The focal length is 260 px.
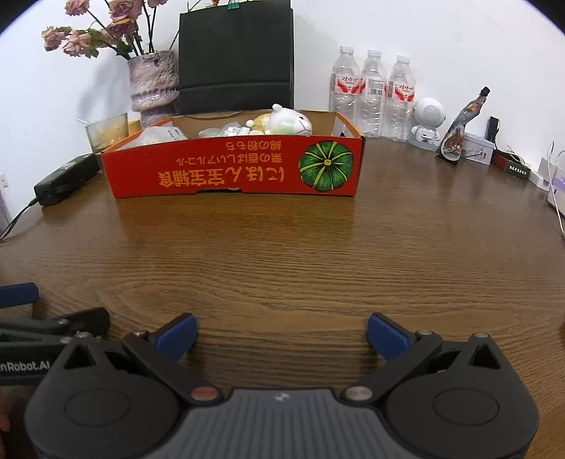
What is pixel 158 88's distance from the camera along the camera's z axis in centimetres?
47.6

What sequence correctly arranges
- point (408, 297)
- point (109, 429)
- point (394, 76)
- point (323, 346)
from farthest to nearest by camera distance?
point (394, 76) > point (408, 297) > point (323, 346) > point (109, 429)

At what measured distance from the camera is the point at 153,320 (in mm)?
157

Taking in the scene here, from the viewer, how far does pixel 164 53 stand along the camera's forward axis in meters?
0.435

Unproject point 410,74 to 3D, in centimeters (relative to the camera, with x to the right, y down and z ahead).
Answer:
(29.9, -42.5, 46.0)

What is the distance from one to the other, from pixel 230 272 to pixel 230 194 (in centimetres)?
13.7

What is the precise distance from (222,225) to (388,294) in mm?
162

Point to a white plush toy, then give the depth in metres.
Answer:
(287, 119), 0.332 metres

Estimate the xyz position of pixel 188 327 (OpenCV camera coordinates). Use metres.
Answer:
(-0.048, 0.037, 0.122)

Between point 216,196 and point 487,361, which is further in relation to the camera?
point 216,196

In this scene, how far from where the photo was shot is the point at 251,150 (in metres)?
0.263

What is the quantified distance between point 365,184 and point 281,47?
348mm

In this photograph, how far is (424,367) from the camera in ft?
0.233

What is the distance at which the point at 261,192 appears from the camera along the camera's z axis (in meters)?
0.297

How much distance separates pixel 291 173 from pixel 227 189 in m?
0.078

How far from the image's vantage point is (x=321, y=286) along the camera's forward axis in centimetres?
18.5

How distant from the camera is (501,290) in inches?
6.87

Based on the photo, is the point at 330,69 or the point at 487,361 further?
the point at 330,69
